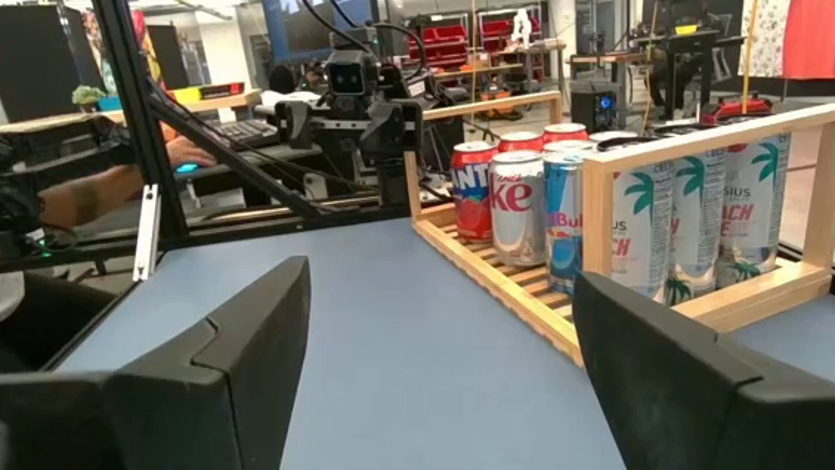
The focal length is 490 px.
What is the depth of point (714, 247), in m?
0.401
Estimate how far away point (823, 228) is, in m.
0.411
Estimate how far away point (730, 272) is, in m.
0.423
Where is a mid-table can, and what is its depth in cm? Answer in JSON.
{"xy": [562, 164], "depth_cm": 42.8}
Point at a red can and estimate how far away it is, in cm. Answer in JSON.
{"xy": [523, 141], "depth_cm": 55.3}
